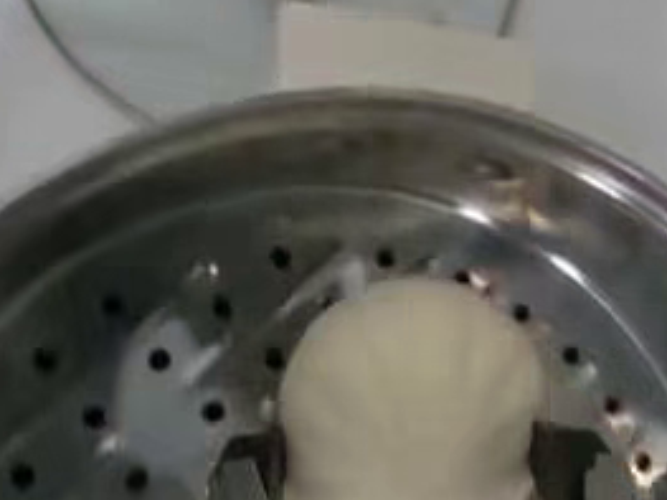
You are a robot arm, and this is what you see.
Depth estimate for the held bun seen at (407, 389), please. It's 22.3cm away.
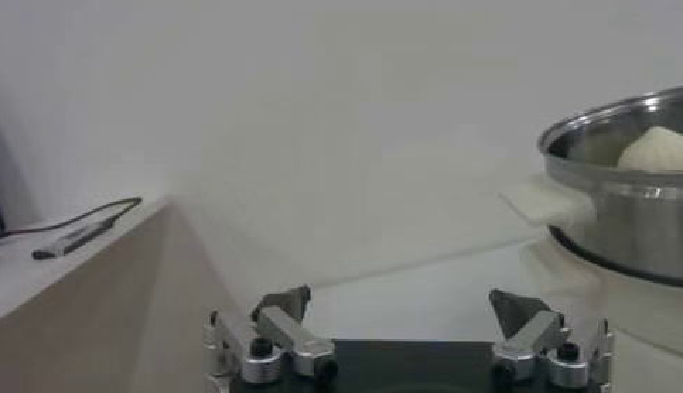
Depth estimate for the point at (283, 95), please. It's 67.6cm away.
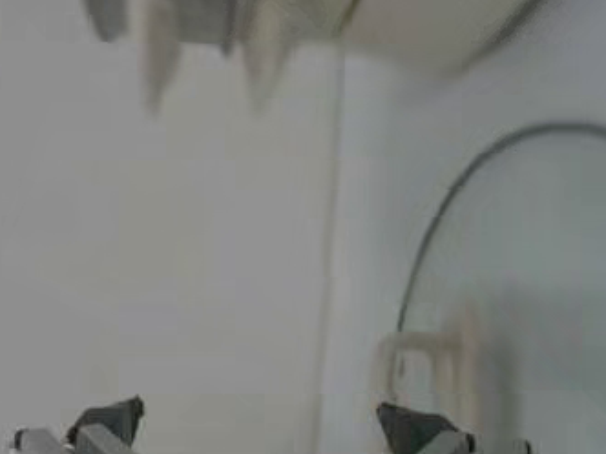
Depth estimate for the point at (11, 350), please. It's 58.2cm away.
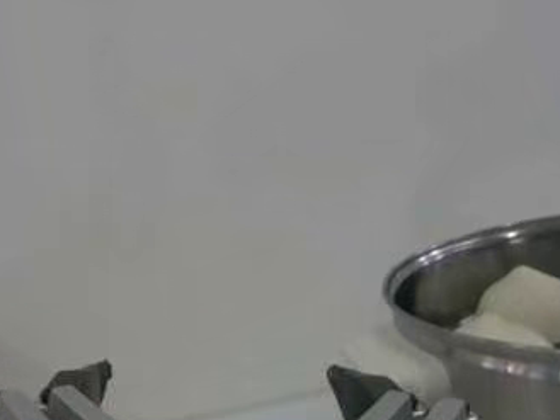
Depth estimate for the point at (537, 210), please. It's 72.7cm away.
